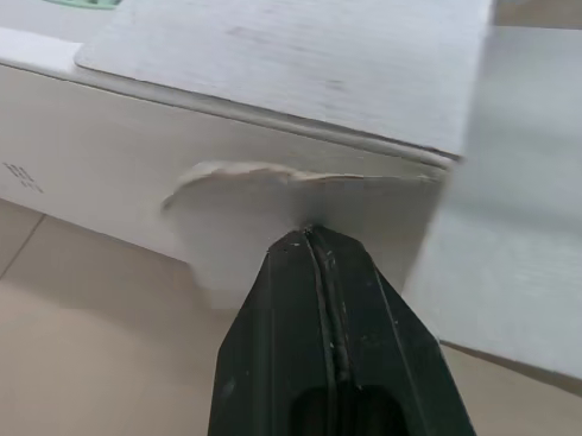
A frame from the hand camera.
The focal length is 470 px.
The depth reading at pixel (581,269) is 16.5 cm.
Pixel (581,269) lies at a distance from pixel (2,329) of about 21.6 cm.
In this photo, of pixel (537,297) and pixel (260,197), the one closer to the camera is pixel (260,197).
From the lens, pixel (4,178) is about 16.1 cm away.
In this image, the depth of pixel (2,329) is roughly 18.1 cm.
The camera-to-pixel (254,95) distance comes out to 8.9 cm.
